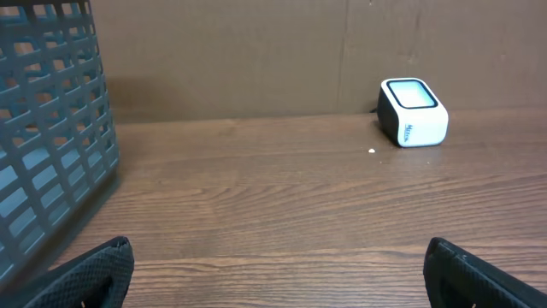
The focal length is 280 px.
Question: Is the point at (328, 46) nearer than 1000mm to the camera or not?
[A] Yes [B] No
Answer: A

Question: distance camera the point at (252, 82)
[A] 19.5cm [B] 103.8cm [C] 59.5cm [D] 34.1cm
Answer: C

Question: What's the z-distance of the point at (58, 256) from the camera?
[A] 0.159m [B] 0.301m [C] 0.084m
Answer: B

